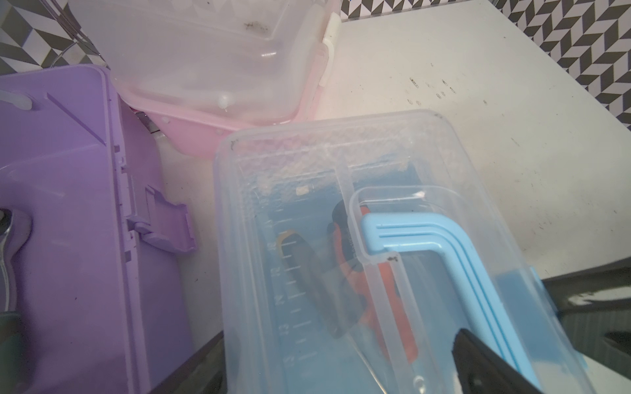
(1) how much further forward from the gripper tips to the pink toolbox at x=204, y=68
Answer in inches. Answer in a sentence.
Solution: In the pointing direction, the distance still to close between the jaws and the pink toolbox at x=204, y=68 is 5.2 in.
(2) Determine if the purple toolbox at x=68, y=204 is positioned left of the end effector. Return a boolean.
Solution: true
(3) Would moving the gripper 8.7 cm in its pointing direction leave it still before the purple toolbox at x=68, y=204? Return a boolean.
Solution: true
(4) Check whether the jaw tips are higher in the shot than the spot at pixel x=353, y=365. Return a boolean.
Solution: True.
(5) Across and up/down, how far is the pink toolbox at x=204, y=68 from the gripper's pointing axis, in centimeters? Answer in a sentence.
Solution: Aligning the claw with the pink toolbox at x=204, y=68 in the tool frame takes 9.5 cm left and 10.0 cm up.
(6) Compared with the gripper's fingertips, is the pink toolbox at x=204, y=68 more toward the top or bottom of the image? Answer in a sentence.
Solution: The pink toolbox at x=204, y=68 is nearer the top of the image than the gripper's fingertips.
